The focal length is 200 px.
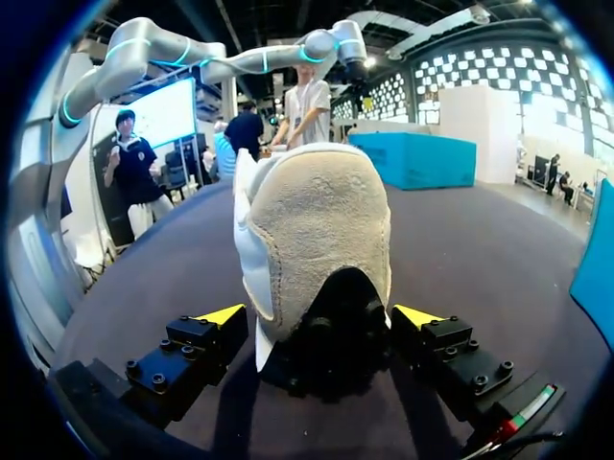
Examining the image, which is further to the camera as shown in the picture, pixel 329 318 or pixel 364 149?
pixel 364 149

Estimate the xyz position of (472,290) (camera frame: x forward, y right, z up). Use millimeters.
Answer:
(142, 140, -51)

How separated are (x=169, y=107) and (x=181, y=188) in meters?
1.964

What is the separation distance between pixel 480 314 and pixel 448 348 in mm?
105

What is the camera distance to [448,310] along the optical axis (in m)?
0.130

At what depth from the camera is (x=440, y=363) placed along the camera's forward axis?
5.1 cm

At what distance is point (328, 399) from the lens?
8.6 cm

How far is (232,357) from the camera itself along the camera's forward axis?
0.092 m

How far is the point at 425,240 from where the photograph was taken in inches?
9.21

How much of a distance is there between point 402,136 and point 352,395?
0.468 meters

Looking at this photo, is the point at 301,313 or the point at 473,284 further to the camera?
the point at 473,284

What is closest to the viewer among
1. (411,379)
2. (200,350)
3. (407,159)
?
(200,350)

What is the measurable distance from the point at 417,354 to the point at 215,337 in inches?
3.62

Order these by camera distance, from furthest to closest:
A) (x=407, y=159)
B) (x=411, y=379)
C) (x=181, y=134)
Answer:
(x=181, y=134) > (x=407, y=159) > (x=411, y=379)

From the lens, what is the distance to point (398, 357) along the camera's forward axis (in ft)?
0.335

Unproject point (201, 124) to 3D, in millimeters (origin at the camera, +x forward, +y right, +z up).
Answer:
(4351, -3347, 3151)

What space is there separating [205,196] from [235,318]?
2.016ft

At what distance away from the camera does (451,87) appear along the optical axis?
11.495 feet

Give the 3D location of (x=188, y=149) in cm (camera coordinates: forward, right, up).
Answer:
(353.9, -297.1, 195.0)

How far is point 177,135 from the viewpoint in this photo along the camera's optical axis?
1446 millimetres

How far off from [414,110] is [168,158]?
268.78 inches

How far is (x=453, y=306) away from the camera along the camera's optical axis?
133mm

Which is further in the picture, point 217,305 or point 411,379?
point 217,305
